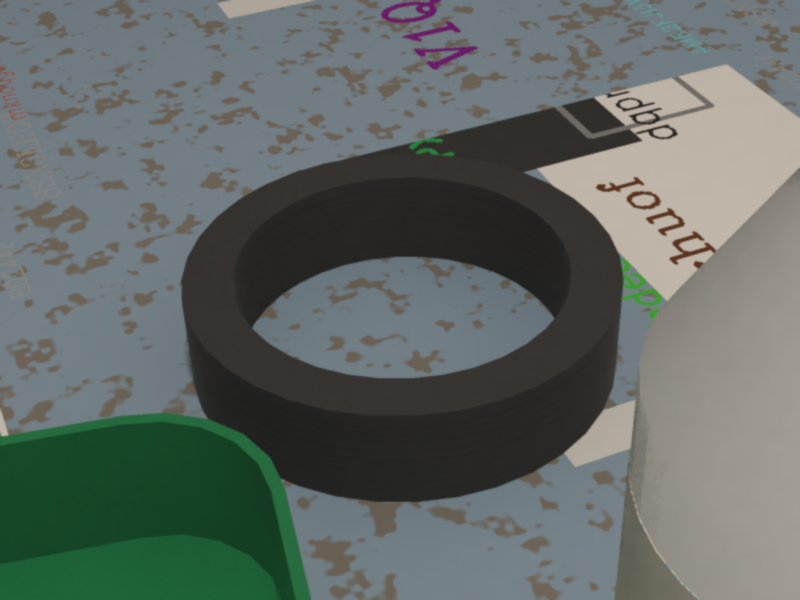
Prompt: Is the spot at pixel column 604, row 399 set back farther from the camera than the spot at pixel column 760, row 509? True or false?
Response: true

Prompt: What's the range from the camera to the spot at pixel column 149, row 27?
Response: 46.5 centimetres

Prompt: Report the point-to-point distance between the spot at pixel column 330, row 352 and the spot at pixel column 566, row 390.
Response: 6.5 centimetres

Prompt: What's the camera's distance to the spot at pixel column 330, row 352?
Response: 32.6 centimetres

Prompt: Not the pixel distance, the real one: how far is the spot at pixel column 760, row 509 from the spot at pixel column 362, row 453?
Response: 14.9 centimetres

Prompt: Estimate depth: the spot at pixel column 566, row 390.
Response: 28.6 centimetres

